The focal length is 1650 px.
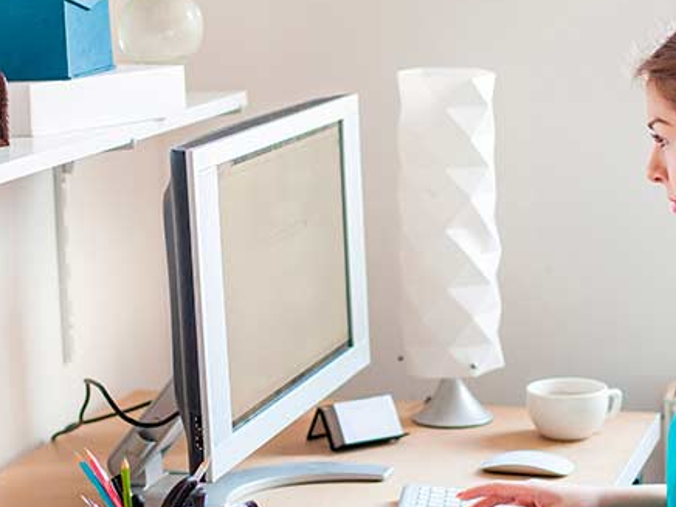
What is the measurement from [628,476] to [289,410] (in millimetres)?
444

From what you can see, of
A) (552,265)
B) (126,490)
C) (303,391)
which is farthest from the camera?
(552,265)

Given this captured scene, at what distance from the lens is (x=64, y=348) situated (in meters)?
2.37

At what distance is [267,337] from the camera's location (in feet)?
6.40

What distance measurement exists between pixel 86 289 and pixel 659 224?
86 centimetres

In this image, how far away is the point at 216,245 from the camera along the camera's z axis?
5.86 ft

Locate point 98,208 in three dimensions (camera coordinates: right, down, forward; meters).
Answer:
(-0.35, -0.07, 2.46)

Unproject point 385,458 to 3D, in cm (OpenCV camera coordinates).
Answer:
(6, 27, 216)

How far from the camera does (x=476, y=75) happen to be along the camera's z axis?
224cm

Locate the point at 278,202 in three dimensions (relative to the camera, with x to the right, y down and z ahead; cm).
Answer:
(-7, -6, 197)

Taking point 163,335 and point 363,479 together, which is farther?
point 163,335

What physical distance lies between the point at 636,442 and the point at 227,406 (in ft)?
2.09

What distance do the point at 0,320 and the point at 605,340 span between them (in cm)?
92

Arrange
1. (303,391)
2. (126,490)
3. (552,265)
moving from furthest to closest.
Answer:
(552,265) → (303,391) → (126,490)

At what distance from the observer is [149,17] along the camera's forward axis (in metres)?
2.18

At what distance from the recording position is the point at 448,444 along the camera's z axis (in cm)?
221

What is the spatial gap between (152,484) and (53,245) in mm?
480

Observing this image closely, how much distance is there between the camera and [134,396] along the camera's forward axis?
2530mm

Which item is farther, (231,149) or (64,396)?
(64,396)

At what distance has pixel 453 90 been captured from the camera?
87.6 inches

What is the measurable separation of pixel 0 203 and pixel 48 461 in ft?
1.14

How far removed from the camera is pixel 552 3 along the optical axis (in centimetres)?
247

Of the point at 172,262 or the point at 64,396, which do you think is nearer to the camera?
the point at 172,262
